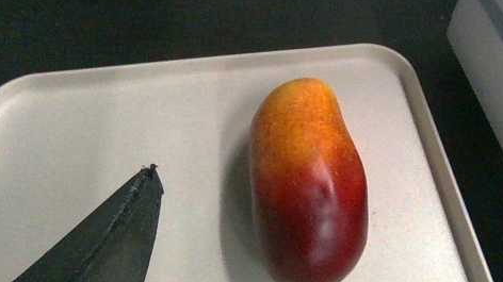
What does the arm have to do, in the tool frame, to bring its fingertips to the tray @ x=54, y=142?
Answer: Left 17 centimeters, down 11 centimeters and forward 15 centimeters.
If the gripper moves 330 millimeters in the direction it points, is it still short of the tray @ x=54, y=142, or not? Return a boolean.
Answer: False
